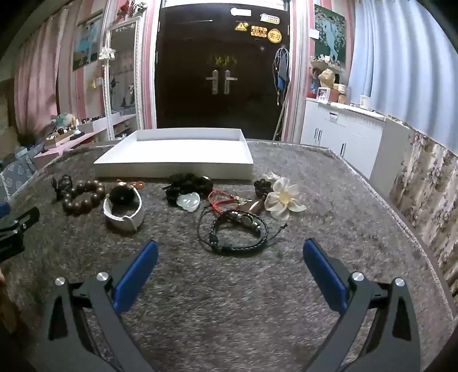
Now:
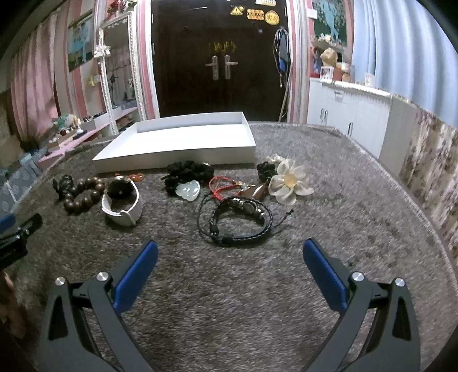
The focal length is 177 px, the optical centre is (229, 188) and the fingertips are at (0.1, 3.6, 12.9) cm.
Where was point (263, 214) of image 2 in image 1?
[259, 227]
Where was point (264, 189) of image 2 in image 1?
[261, 205]
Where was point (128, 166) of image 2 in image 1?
[127, 173]
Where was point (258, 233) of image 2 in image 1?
[255, 244]
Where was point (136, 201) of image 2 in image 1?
[139, 208]
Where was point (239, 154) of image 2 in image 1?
[237, 170]
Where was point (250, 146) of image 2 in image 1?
[248, 163]
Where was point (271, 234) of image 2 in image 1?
[266, 246]
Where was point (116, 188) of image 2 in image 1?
[118, 193]
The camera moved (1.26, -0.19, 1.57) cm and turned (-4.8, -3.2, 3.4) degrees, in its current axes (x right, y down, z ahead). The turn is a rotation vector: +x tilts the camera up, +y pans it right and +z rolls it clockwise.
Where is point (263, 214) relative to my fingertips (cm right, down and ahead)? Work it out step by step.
Same point in image 1: (259, 227)
Lens distortion: small
With the camera's turn undone = (259, 227) rotated by (4.8, 3.2, -3.4) degrees = (271, 210)
Shift in x = 271 − 263 = 8 px, too small to triangulate
Depth by eye ≈ 19.2 cm
Right of the camera ≈ 3.8 cm
Down from the camera ≈ 3.0 cm
From the fingertips = (right, down, depth) − fingertips = (3.8, 3.0, 19.2) − (0.1, 3.6, 12.9) = (3.7, -0.6, 6.3) cm
Is that point where the fingertips would close? no
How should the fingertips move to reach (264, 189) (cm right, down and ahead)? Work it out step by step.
Same point in image 1: (261, 205)
Lens distortion: small
With the camera's turn undone = (261, 205) rotated by (4.8, 3.2, -3.4) degrees = (272, 188)
Shift in x = 272 − 264 = 8 px, too small to triangulate
Depth by eye ≈ 22.9 cm
Right of the camera ≈ 4.7 cm
Down from the camera ≈ 0.2 cm
From the fingertips = (right, down, depth) − fingertips = (4.7, 0.2, 22.9) − (0.1, 3.6, 12.9) = (4.6, -3.4, 10.0) cm
Is that point where the fingertips would close? no
